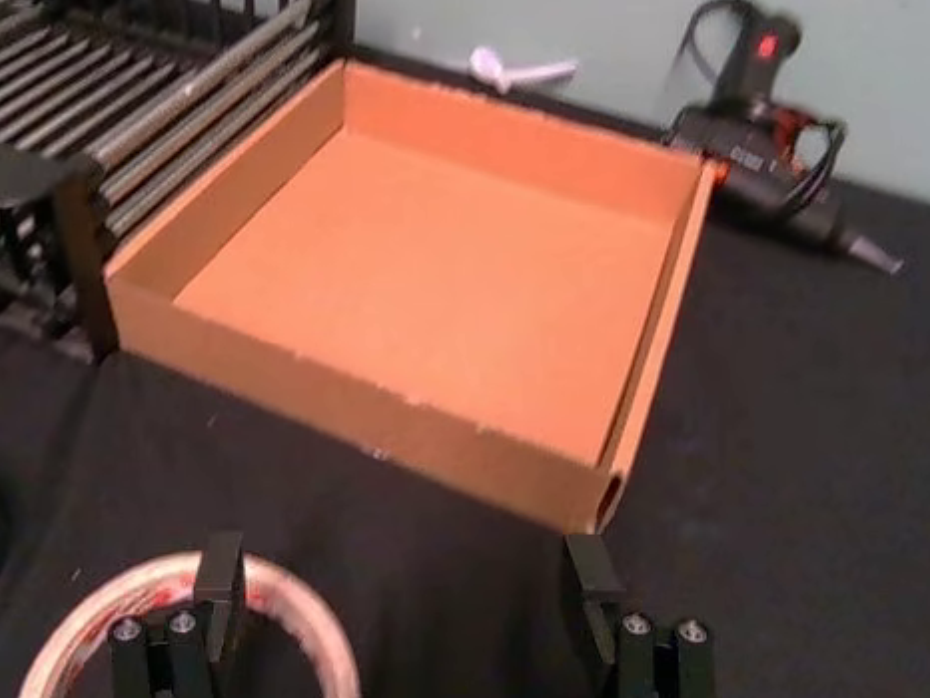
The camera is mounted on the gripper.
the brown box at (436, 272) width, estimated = 0.199 meters
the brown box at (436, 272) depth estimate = 0.363 meters
